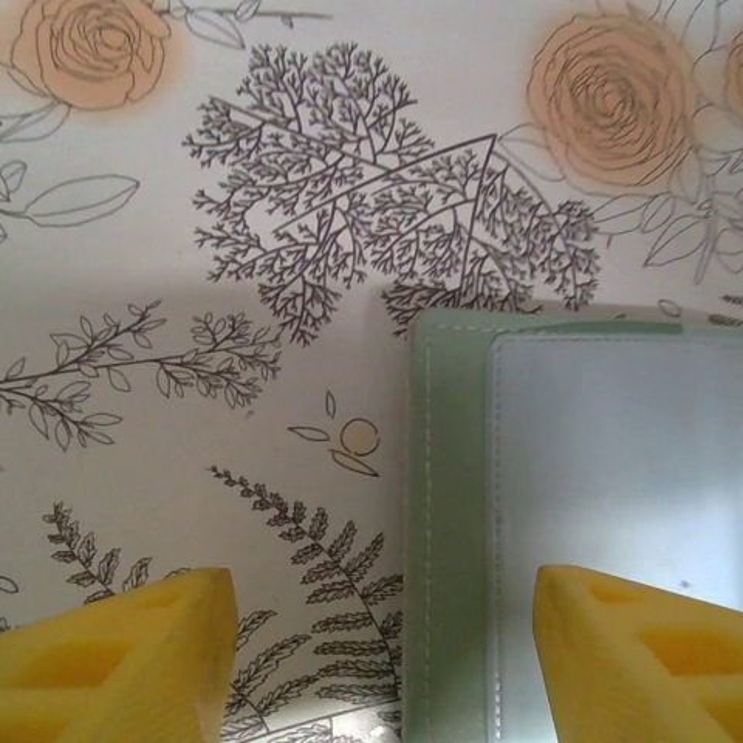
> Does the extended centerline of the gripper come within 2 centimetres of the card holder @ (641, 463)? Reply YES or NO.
NO
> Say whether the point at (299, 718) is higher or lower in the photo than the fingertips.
lower
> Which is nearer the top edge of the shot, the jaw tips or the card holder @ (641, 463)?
the card holder @ (641, 463)
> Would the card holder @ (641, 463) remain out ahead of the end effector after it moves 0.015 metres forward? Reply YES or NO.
YES
